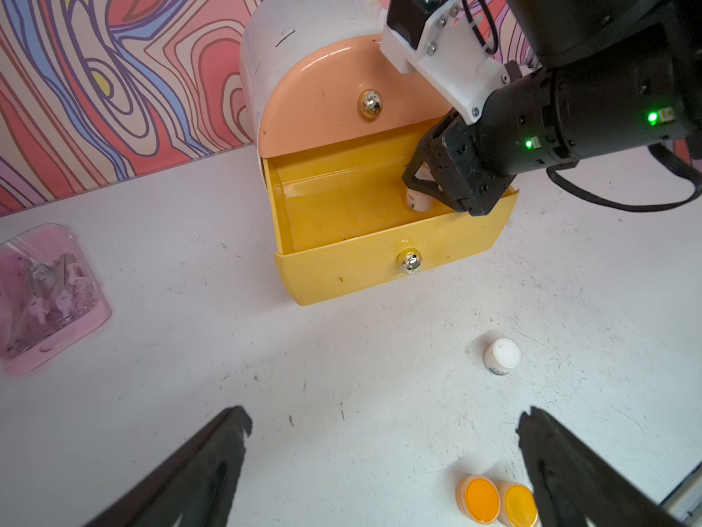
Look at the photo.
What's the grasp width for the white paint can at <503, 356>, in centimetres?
4.0 centimetres
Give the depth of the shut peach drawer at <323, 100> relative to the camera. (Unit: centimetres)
26.2 centimetres
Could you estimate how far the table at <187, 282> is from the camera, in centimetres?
40.8 centimetres
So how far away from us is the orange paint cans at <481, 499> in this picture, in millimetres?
263 millimetres
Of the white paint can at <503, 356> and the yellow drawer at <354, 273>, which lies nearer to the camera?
the yellow drawer
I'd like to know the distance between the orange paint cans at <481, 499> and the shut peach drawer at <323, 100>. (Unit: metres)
0.362 metres
